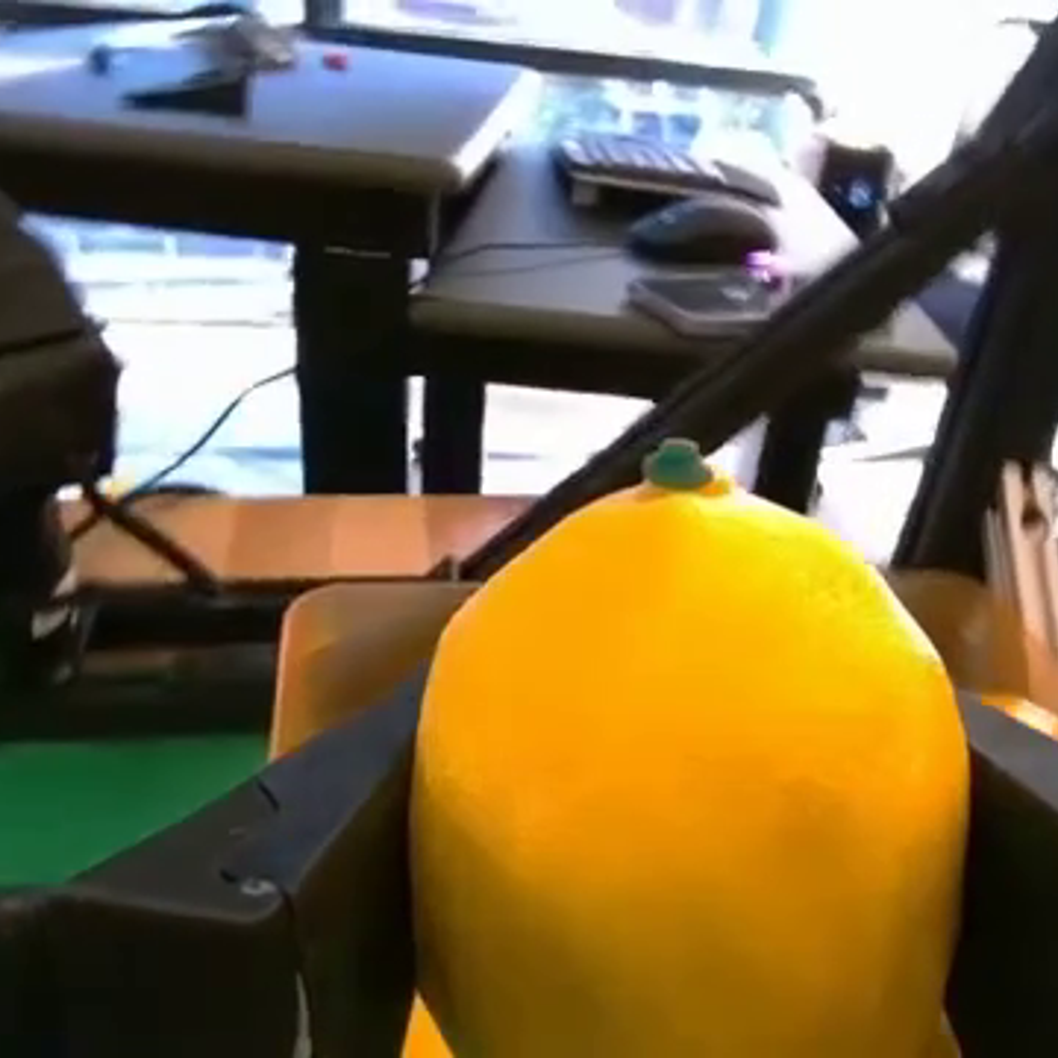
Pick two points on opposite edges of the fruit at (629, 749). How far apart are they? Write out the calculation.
Physical size ≈ 4.5 cm
Opposite edges: (418, 749), (965, 749)
Apparent size = 965 − 418 = 547 px
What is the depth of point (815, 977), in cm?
7.1
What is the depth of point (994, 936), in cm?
7.9
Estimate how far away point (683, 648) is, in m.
0.074
